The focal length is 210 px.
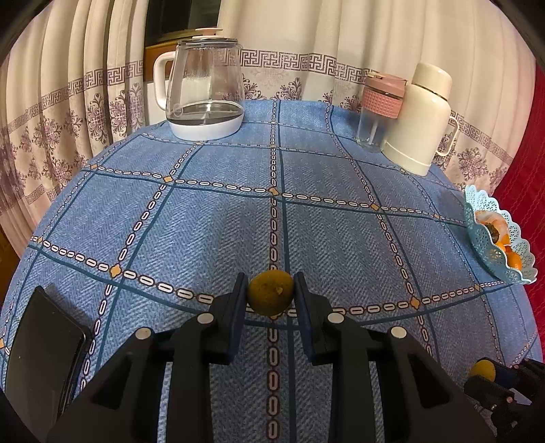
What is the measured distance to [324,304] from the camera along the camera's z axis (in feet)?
0.296

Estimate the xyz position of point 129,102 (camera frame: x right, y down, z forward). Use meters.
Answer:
(-0.400, -0.346, 0.418)

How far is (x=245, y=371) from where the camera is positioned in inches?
3.95

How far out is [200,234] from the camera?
0.570 ft

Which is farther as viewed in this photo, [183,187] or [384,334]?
[183,187]

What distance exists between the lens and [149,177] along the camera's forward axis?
21.7cm

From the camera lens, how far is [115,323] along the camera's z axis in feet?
0.336

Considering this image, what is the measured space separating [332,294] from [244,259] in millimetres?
73

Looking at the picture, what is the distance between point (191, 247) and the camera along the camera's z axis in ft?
0.534

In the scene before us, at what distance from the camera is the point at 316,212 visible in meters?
0.213

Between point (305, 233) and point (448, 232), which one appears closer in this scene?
point (305, 233)

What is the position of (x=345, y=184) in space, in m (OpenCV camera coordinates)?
(0.097, -0.051, 0.258)

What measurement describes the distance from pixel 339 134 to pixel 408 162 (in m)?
0.169

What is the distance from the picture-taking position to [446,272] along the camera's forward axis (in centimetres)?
16.8

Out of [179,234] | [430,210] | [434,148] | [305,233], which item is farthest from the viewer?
[434,148]

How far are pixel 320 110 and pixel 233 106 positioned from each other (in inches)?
7.90

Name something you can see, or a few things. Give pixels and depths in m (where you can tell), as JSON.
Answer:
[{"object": "black phone", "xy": [41, 348]}, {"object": "blue checked tablecloth", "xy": [211, 232], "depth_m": 0.177}, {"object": "small greenish-yellow citrus fruit", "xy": [271, 296], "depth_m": 0.108}, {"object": "glass kettle", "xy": [204, 92]}, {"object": "pink-lidded glass cup", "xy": [378, 112]}, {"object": "cream thermos", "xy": [421, 119], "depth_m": 0.293}]
